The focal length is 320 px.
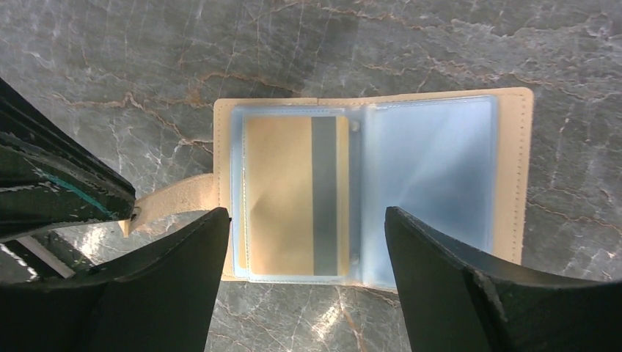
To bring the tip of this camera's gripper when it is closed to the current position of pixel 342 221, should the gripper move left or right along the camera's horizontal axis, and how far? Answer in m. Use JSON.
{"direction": "right", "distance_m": 0.019}

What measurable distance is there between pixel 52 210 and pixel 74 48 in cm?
14.0

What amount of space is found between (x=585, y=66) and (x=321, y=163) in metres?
0.135

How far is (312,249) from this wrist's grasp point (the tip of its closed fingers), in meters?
0.035

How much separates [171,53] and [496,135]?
0.624 ft

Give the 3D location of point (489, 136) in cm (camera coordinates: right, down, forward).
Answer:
(9.1, -2.1, 15.9)

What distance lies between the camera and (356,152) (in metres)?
0.170

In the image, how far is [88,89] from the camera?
207 millimetres

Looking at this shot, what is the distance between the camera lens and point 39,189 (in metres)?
0.114

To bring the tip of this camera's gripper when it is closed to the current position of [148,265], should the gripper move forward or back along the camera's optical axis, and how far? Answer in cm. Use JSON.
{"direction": "back", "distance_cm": 7.0}

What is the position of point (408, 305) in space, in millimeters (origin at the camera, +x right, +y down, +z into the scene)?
(37, 47, 117)

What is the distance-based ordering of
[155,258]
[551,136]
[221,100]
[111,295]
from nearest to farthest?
[111,295] < [155,258] < [551,136] < [221,100]

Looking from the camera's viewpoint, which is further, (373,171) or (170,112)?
(170,112)

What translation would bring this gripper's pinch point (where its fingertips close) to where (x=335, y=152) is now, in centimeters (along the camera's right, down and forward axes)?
(1.5, -3.0, 1.9)

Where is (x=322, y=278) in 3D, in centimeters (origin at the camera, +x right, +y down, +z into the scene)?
(0.7, 5.7, 17.9)

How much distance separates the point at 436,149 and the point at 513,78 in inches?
2.00

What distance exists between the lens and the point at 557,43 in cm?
15.2

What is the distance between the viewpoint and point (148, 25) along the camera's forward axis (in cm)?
19.5

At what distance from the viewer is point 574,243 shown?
15.7 centimetres

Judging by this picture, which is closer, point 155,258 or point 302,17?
point 155,258

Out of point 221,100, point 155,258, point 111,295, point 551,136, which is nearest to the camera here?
point 111,295

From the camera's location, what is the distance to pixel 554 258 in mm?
159

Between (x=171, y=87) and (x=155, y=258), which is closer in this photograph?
(x=155, y=258)

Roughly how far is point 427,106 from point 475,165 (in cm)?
3.9

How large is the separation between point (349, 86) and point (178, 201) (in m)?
0.116

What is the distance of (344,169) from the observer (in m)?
0.170

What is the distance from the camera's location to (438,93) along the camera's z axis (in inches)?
6.47
